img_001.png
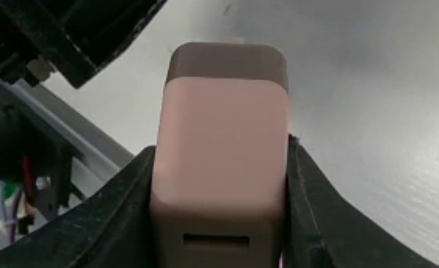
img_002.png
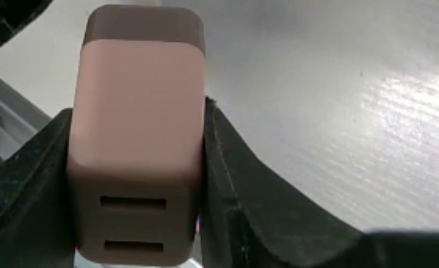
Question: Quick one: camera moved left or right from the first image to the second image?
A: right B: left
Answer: A

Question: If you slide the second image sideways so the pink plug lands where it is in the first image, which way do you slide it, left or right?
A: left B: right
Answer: B

